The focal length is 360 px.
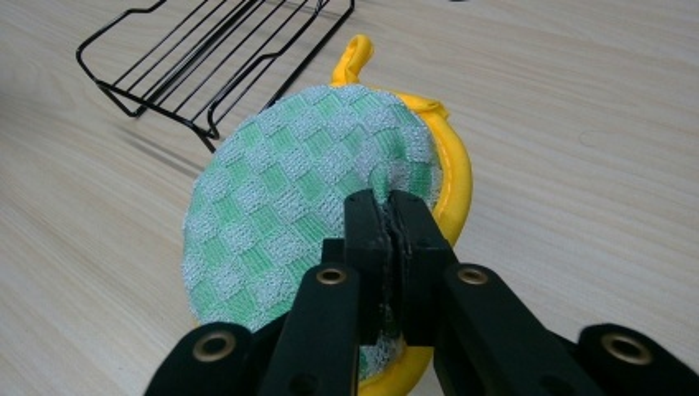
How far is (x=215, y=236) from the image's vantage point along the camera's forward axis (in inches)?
5.09

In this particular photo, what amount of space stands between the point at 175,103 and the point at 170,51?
0.071 m

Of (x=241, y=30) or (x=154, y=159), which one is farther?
(x=241, y=30)

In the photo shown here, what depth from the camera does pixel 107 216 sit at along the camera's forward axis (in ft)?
0.859

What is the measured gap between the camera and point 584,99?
0.831 feet

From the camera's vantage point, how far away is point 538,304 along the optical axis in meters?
0.193

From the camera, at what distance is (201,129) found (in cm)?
28.1

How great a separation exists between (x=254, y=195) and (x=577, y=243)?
0.185m

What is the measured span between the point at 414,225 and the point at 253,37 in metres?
0.317

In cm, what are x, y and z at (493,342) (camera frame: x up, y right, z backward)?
(-2.2, 2.2, -5.4)

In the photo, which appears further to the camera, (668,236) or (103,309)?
(103,309)

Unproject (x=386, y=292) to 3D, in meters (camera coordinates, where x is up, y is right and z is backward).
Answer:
(-0.023, 0.009, -0.085)

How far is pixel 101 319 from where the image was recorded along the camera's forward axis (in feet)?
0.737

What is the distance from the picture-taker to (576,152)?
0.234 metres

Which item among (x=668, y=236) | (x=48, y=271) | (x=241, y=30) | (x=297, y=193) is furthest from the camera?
(x=241, y=30)

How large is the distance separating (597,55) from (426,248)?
0.942ft

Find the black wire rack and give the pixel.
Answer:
(205, 56)

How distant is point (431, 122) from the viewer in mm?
162
